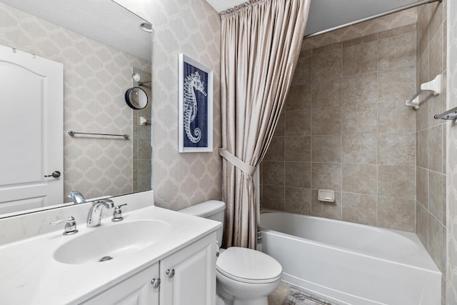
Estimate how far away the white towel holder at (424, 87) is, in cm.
130.7
